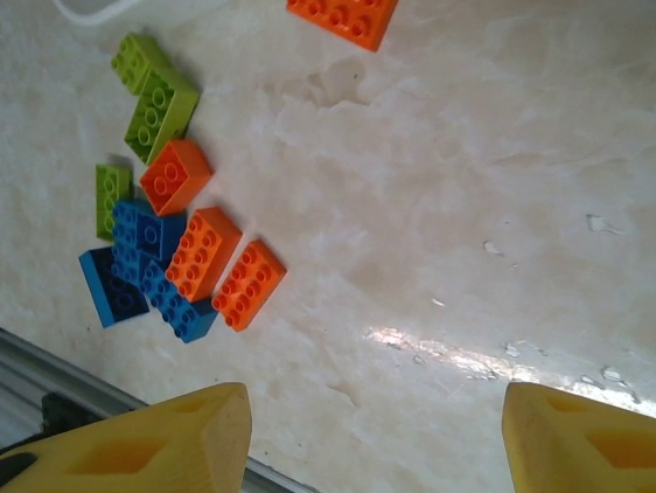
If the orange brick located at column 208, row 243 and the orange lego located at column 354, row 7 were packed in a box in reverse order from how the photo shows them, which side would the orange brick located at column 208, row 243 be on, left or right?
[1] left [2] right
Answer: [2] right
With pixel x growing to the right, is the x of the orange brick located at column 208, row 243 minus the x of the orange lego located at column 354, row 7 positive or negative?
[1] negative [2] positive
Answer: [1] negative
